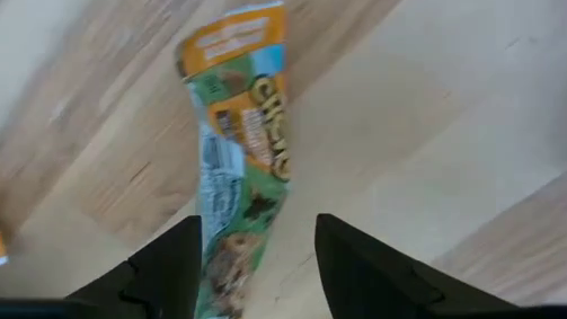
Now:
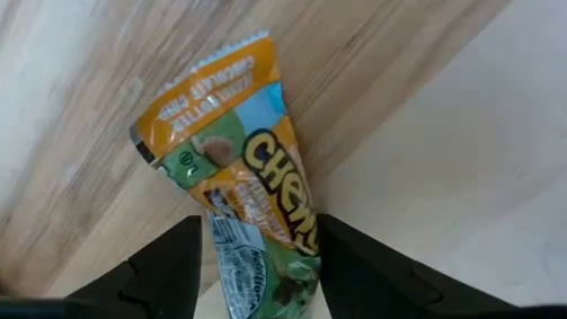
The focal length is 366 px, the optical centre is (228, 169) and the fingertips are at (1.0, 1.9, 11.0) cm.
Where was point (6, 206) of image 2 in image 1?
[0, 132]
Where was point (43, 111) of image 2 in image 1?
[43, 46]
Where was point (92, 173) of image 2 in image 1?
[80, 108]
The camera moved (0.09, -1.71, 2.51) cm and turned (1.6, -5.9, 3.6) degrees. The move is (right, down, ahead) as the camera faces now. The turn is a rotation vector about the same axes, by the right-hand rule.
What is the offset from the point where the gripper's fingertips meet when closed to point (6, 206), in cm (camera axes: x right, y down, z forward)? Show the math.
Match in image 1: (0, 132)
Lens distortion: small
With the camera's turn undone = (0, 132) rotated by (-1.6, 5.9, -3.6) degrees = (48, 156)
Disparity in y = 156 - 206 = -50 px
Pixels from centre = 156 - 169 = -13 px
Depth = (focal length × move down - pixels from centre × move ahead) / disparity = (366 × (-1.71) - (-13) × 2.51) / (-50) = (-625.86 - (-32.63)) / (-50) = -593.23 / (-50) = 11.9 cm
Right of the camera = (x - centre x) × depth / focal length = (6 - 228) × 11.9 / 366 = -7.2 cm
Down from the camera = (y - centre y) × depth / focal length = (206 - 169) × 11.9 / 366 = 1.2 cm
From the fingertips = (right, down, depth) - fingertips = (-7.2, 1.2, 11.9) - (1.0, 1.9, 11.0) = (-8.2, -0.7, 0.9) cm
Would closing now pinch that exact spot? no
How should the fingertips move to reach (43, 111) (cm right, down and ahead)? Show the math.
Match in image 1: (43, 46)
Lens distortion: small
With the camera's turn undone = (43, 46) rotated by (-1.6, 5.9, -3.6) degrees = (83, 73)
Disparity in x = 83 - 43 = 40 px
Pixels from centre = 83 - 228 = -145 px
Depth = (focal length × move right - pixels from centre × move ahead) / disparity = (366 × 0.09 - (-145) × 2.51) / 40 = (32.94 - (-363.95)) / 40 = 396.89 / 40 = 9.9 cm
Right of the camera = (x - centre x) × depth / focal length = (43 - 228) × 9.9 / 366 = -5.0 cm
Down from the camera = (y - centre y) × depth / focal length = (111 - 169) × 9.9 / 366 = -1.6 cm
From the fingertips = (right, down, depth) - fingertips = (-5.0, -1.6, 9.9) - (1.0, 1.9, 11.0) = (-6.0, -3.5, -1.1) cm
Would closing now pinch that exact spot? no
